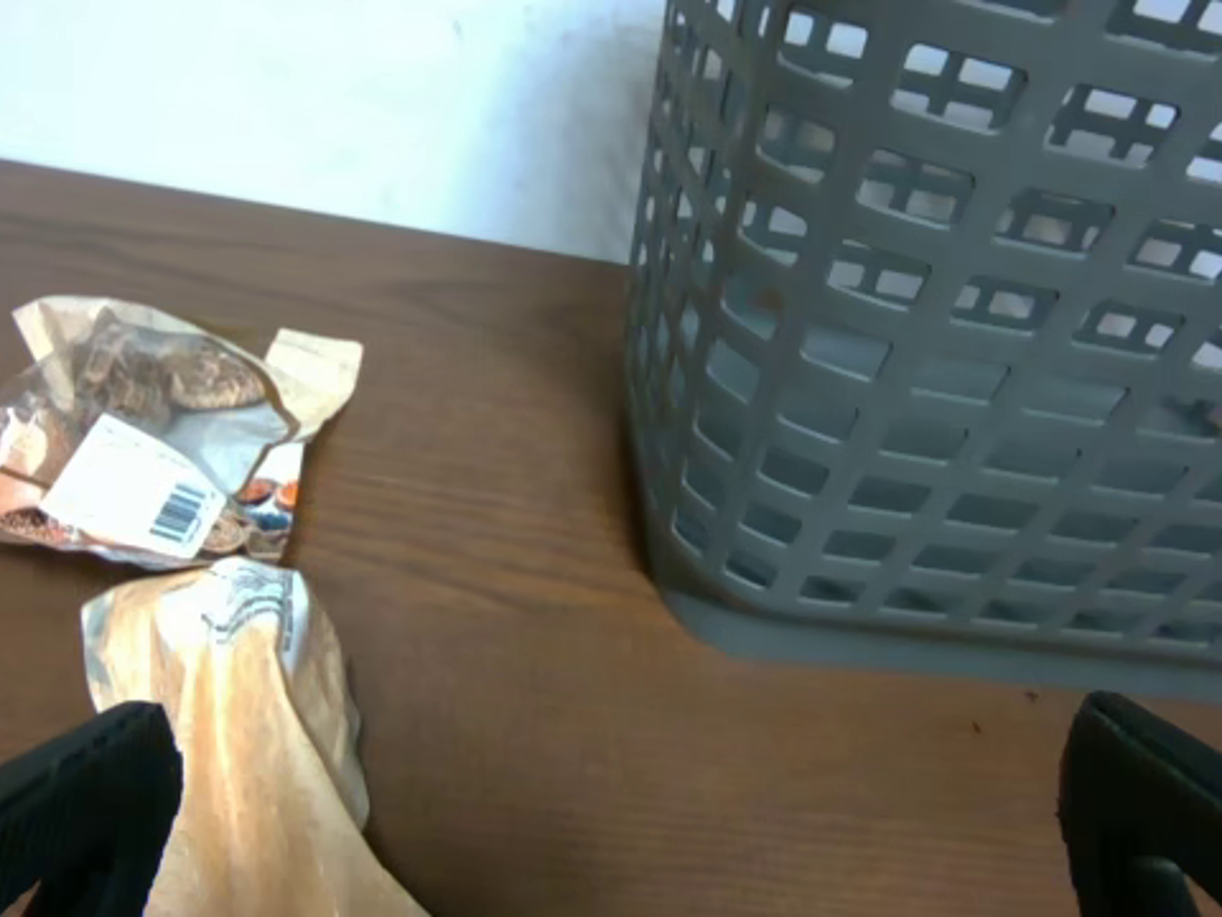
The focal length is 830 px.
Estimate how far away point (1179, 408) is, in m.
0.234
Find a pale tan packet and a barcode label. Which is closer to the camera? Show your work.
Pale tan packet: at (210, 640), depth ≈ 21.8 cm
Barcode label: at (136, 495), depth ≈ 27.4 cm
Compare the depths: 21.8 < 27.4
Closer: pale tan packet
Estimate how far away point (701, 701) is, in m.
0.301
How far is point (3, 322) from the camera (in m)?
0.404
